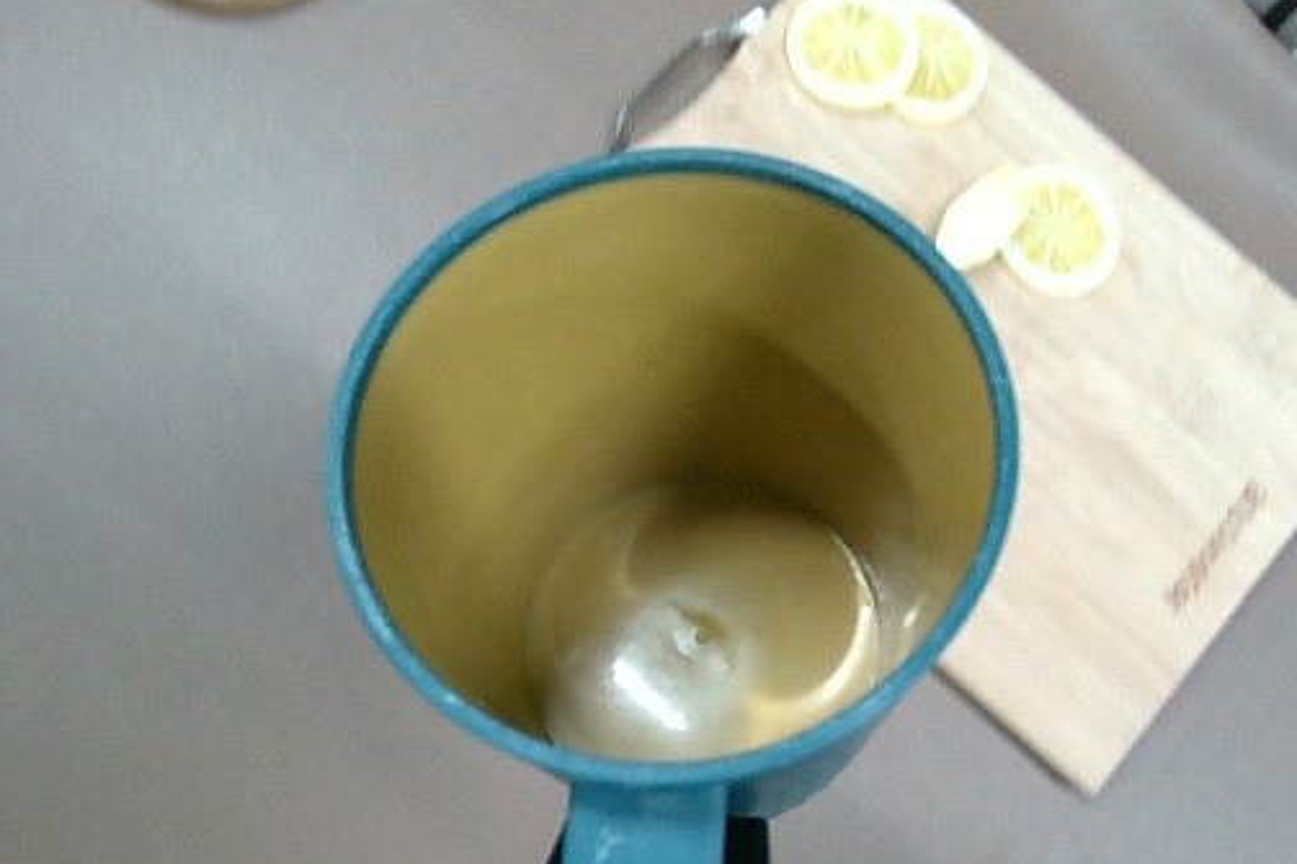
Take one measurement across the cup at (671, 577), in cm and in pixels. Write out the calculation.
Physical size ≈ 7.3 cm
Edge pixels: (347, 374), (885, 711)
Size in pixels = √((885 − 347)² + (711 − 374)²) = 635 px
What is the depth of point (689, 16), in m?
0.466
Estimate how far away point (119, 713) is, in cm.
39.2
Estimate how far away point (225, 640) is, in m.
0.400
